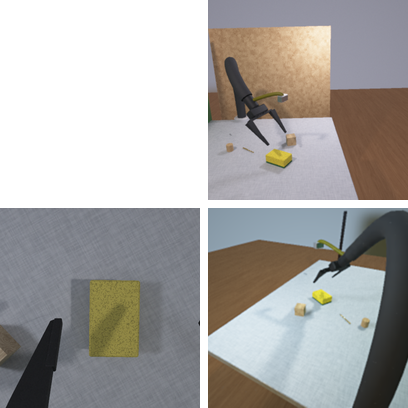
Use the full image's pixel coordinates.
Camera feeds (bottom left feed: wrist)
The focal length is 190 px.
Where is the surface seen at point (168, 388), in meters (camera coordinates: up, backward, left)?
(-0.110, -0.256, -0.093)

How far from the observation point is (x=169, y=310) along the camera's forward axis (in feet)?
0.831

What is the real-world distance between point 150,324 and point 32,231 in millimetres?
201

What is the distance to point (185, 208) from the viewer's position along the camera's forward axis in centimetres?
25.1

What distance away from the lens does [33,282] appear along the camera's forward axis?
0.246 m

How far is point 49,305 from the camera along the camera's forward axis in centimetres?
24.8

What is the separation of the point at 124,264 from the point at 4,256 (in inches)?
6.28

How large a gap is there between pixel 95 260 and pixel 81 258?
0.060ft

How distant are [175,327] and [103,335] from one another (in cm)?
10.6

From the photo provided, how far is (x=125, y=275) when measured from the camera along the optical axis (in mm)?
250

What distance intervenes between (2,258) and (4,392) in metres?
0.181

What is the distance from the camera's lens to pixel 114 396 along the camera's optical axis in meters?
0.254

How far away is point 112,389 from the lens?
253 mm

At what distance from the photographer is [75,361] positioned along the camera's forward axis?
25.1cm

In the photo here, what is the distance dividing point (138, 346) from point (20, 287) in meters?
0.170

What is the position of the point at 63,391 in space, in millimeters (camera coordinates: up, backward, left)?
(-114, -251, 49)

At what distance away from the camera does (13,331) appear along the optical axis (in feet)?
0.810

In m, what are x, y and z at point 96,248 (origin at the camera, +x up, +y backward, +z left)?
(0.080, -0.248, 0.005)
